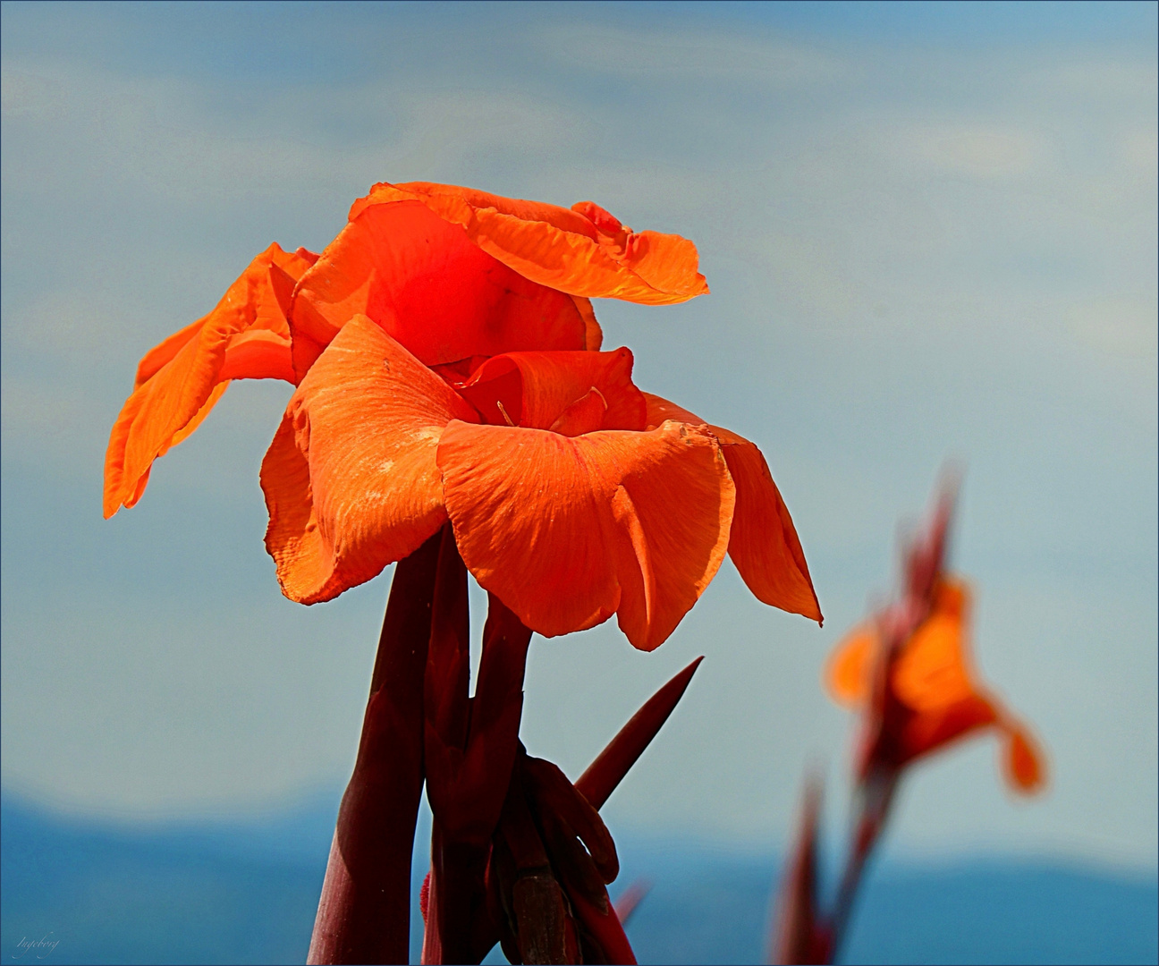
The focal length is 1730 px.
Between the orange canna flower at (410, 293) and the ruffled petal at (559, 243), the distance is 0.028 m.
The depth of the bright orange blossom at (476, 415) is 0.275 m.
